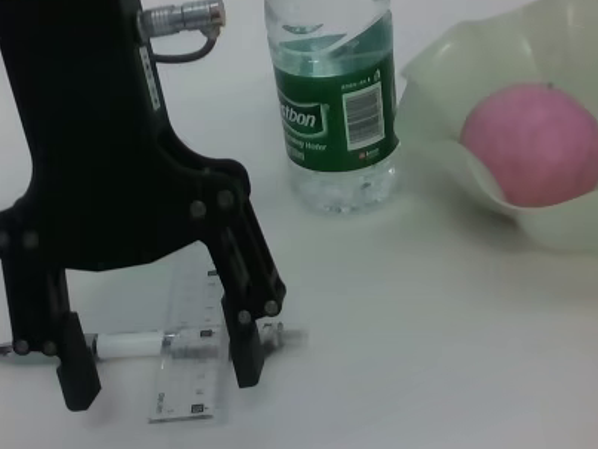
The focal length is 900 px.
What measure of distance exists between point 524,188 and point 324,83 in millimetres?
104

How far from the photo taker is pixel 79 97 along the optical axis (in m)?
0.277

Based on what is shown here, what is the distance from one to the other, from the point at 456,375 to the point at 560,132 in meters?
0.123

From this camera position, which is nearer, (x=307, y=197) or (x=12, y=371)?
(x=12, y=371)

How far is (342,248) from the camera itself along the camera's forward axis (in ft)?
1.466

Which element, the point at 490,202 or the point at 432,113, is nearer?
the point at 490,202

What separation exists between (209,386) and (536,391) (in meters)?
0.133

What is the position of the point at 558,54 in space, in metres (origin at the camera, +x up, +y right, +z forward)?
(0.095, 0.144, 0.511)

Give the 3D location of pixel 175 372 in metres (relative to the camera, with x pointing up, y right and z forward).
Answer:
(-0.065, -0.054, 0.388)

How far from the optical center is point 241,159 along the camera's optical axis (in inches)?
20.83

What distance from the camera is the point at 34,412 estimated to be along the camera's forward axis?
0.380m

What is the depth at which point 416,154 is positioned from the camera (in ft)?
1.665

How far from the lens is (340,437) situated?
0.349m

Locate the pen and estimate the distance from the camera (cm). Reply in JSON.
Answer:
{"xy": [129, 343], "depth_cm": 39.8}

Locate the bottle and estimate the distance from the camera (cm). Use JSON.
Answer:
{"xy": [333, 58], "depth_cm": 41.7}

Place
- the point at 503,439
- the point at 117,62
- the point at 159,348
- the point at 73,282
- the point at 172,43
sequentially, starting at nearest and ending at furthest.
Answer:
the point at 117,62, the point at 503,439, the point at 159,348, the point at 73,282, the point at 172,43

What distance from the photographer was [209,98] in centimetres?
59.7

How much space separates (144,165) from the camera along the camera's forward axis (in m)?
0.286

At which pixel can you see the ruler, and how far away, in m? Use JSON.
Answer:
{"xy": [193, 362], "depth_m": 0.392}
